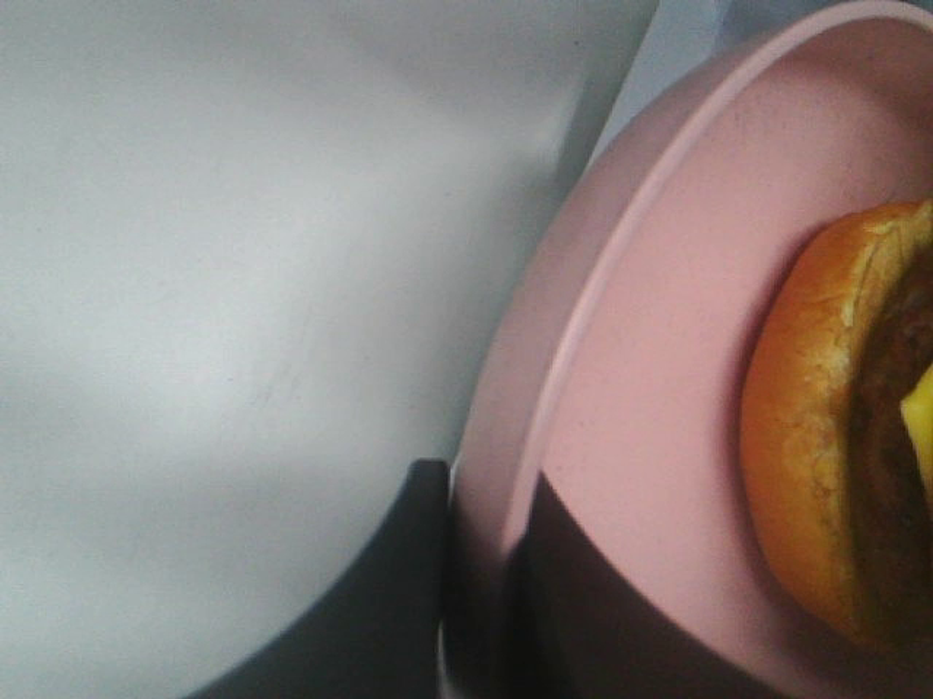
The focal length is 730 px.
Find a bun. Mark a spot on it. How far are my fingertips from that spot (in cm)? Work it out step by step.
Where the fingertips would meet: pixel (468, 510), depth ≈ 12.0 cm
Bun: pixel (817, 439), depth ≈ 13.7 cm
Ahead = object depth - fingertip depth = 13.7 - 12.0 = 1.7 cm
Right of the fingertips ≈ 6.5 cm
Down from the fingertips ≈ -0.9 cm
Total distance = √(ahead² + right² + down²) = √(1.7² + 6.5² + (-0.9)²) = 6.8 cm
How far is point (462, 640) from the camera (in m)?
0.092
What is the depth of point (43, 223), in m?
0.165
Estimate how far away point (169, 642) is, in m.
0.196
